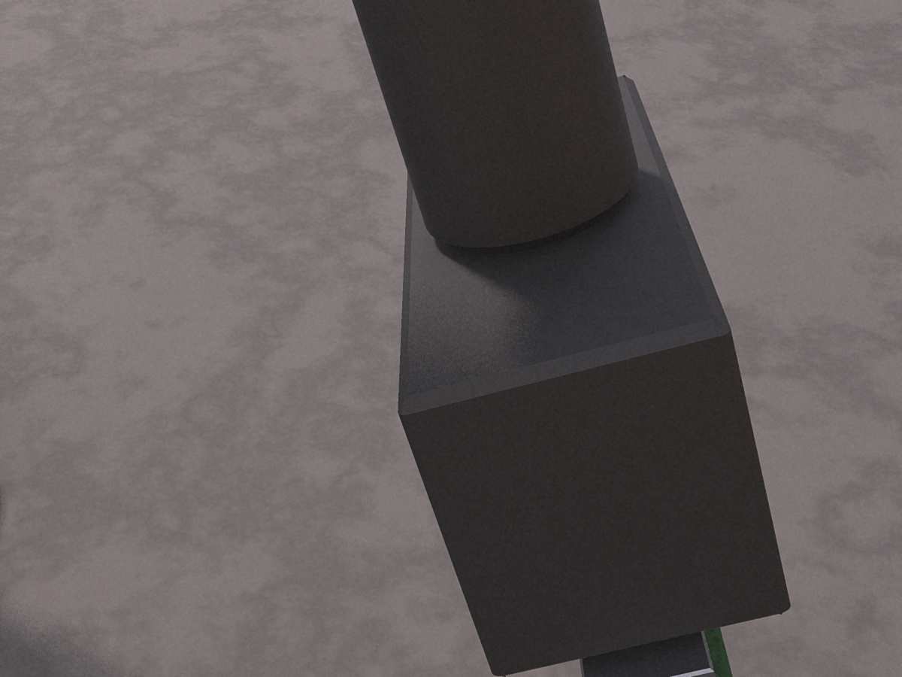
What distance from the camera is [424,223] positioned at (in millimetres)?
258

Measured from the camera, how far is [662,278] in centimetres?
22.3

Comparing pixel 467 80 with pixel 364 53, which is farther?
pixel 364 53

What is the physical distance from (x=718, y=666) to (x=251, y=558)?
0.820 ft

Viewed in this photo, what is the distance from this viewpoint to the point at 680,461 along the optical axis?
21.8 cm

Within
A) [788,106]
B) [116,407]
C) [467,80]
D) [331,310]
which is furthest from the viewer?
[788,106]

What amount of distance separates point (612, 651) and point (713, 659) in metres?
0.050

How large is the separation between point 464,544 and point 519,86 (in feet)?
0.246

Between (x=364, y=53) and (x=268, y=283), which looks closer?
(x=268, y=283)

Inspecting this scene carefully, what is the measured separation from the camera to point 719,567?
0.228 m

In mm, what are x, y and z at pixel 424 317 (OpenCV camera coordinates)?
(-4, -3, 235)

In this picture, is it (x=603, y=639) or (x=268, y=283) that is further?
(x=268, y=283)

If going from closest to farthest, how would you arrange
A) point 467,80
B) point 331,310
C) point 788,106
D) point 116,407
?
point 467,80 → point 116,407 → point 331,310 → point 788,106

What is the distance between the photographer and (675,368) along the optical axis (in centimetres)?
21.0

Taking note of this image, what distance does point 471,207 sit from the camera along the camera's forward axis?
24.1 cm

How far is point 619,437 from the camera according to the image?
8.48 inches

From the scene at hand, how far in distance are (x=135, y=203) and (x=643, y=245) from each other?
18.67 inches

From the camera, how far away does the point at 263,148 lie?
2.323 feet

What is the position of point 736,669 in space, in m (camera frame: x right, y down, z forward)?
(0.094, 0.109, 0.462)

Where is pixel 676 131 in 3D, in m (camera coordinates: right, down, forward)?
(0.117, -0.108, 0.725)

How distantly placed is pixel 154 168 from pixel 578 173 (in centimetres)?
48.8

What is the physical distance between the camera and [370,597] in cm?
48.4

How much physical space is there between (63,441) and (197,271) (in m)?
0.117
